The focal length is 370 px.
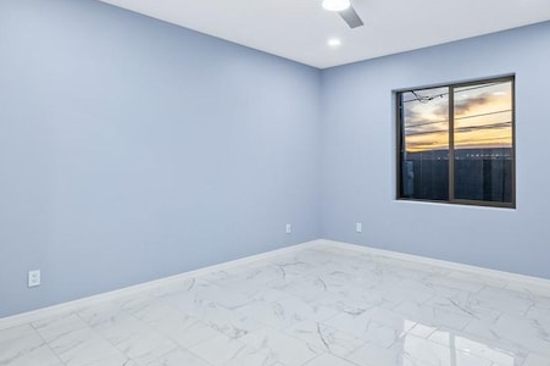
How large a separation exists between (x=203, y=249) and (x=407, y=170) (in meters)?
2.84

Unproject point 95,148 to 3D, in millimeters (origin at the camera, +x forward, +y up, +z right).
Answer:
(3447, 319, -1566)

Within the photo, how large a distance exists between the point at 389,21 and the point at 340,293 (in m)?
2.77

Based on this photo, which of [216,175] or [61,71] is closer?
[61,71]

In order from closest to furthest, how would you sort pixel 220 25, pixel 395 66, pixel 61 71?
pixel 61 71
pixel 220 25
pixel 395 66

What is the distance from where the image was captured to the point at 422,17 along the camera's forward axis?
3.41 metres

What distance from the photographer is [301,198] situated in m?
5.35

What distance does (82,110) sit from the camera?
337 cm

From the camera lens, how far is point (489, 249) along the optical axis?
3889mm

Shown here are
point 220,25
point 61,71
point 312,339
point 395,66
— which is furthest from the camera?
point 395,66

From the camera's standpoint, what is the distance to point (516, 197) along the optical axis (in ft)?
12.1

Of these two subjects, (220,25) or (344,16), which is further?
(220,25)

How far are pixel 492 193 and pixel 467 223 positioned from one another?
462 mm

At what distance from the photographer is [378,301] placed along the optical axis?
338 cm

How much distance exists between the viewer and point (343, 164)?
5.29 m

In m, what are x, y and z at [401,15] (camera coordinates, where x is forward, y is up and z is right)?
(3.38, 1.63, 1.24)

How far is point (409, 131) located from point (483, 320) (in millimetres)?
2680

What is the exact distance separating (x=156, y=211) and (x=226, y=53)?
199cm

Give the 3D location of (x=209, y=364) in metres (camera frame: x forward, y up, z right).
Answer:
(2.46, -1.13, -0.40)

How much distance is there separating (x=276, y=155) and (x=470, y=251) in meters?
2.67

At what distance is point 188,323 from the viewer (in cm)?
306

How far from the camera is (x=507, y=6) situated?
308 centimetres

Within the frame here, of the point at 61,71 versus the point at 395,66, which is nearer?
the point at 61,71
